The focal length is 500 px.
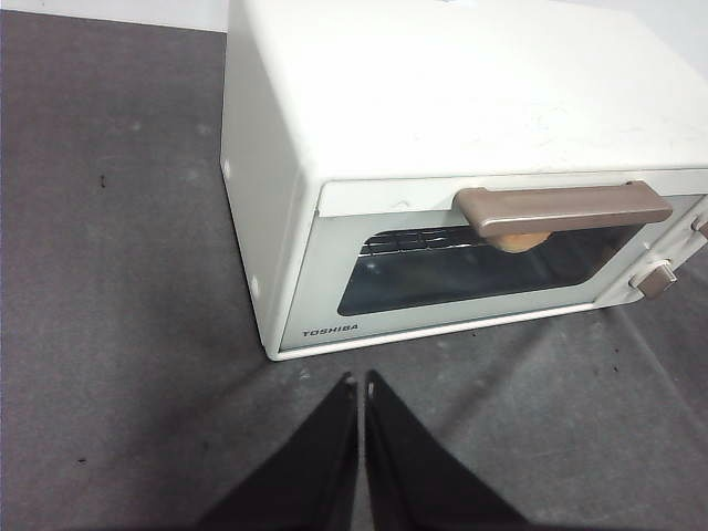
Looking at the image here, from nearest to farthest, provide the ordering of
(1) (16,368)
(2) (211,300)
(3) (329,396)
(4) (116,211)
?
(3) (329,396), (1) (16,368), (2) (211,300), (4) (116,211)

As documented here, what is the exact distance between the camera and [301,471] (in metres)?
0.08

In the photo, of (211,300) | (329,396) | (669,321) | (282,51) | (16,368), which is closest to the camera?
(329,396)

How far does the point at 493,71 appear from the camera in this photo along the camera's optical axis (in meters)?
0.32

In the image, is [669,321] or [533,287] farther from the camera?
[669,321]

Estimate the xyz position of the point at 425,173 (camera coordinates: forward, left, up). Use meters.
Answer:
(0.242, -0.030, 0.045)

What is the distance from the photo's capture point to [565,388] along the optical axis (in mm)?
440

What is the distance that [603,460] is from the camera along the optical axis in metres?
0.40

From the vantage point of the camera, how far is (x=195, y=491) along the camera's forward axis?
1.038 ft

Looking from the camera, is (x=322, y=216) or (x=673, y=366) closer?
(x=322, y=216)

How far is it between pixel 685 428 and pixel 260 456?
14.55 inches

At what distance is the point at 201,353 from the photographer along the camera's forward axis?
1.233 ft

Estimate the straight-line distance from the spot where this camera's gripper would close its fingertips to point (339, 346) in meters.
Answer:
0.24

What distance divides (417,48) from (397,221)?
0.12m

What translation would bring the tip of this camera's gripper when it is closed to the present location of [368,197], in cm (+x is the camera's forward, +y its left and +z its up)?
(11.0, -0.3, 6.0)

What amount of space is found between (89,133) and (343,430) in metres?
0.50

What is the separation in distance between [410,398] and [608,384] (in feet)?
0.64

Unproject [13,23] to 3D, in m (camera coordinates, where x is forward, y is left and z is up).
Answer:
(0.568, 0.397, 0.276)

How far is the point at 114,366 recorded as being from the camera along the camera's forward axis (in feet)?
1.16

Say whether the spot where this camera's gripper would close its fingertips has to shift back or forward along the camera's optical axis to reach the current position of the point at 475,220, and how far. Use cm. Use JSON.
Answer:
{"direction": "forward", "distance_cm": 11.9}

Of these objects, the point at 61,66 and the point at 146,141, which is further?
the point at 61,66

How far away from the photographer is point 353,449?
0.330 feet

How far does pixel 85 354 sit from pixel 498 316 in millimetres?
320

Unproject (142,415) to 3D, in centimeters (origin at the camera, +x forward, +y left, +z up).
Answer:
(33.7, 14.7, -10.0)

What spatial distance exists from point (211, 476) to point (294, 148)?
0.721ft

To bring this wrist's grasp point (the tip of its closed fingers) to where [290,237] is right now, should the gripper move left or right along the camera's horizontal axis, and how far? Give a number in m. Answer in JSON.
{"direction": "left", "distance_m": 0.037}

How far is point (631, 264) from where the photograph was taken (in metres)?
0.42
